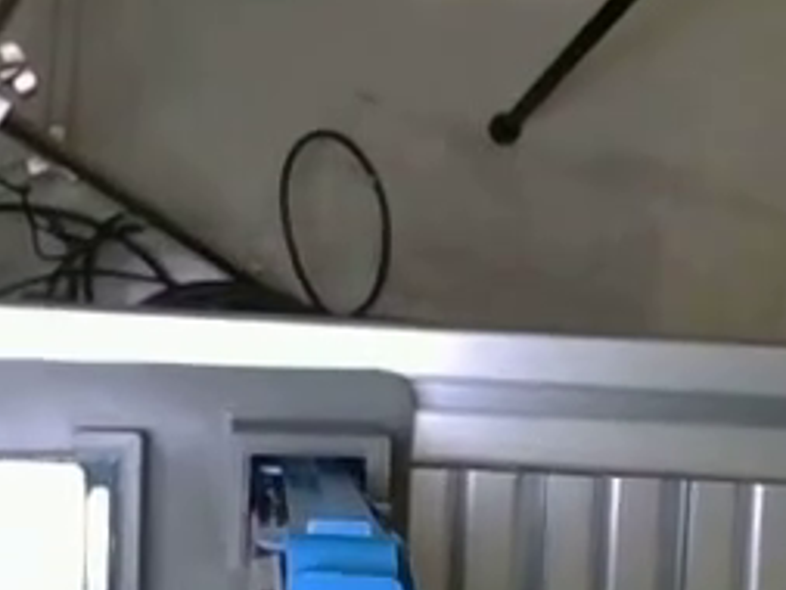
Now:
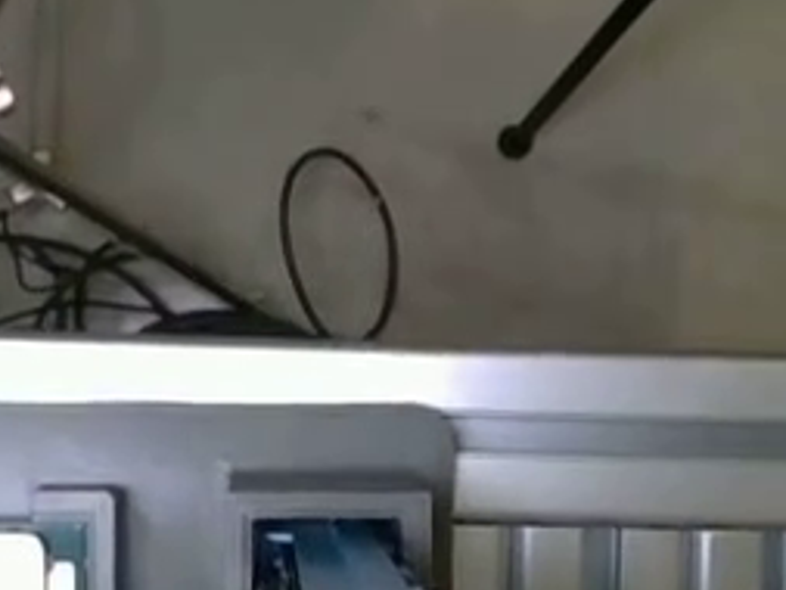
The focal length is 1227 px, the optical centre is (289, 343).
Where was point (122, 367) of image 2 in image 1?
[149, 335]
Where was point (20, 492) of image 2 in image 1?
[64, 431]
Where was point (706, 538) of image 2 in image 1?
[617, 484]
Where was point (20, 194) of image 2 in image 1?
[35, 166]
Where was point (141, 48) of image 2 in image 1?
[152, 29]
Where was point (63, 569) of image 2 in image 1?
[99, 493]
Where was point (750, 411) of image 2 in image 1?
[654, 381]
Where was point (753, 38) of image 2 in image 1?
[735, 34]
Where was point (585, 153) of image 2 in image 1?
[572, 139]
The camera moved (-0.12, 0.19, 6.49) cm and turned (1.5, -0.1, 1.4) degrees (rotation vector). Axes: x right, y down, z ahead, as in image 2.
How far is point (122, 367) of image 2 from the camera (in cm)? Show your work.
In image 1: (149, 335)
Lens distortion: small
With the camera's turn undone = (149, 335) rotated by (-1.5, 0.1, -1.4) degrees = (151, 371)
Disparity in x = 151 - 122 = 29 px
Pixels from centre = 151 - 289 = -138 px
Depth = (focal length * move right - pixels from centre * move ahead) / disparity = (1227 * (-0.12) - (-138) * 6.49) / 29 = (-147.24 - (-895.62)) / 29 = 748.38 / 29 = 25.8 cm
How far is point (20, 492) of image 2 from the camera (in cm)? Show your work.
In image 1: (64, 431)
Lens distortion: small
With the camera's turn undone = (64, 431) rotated by (-1.5, 0.1, -1.4) degrees = (68, 469)
Disparity in x = 68 - 20 = 48 px
Pixels from centre = 68 - 289 = -221 px
Depth = (focal length * move right - pixels from centre * move ahead) / disparity = (1227 * (-0.12) - (-221) * 6.49) / 48 = (-147.24 - (-1434.29)) / 48 = 1287.05 / 48 = 26.8 cm
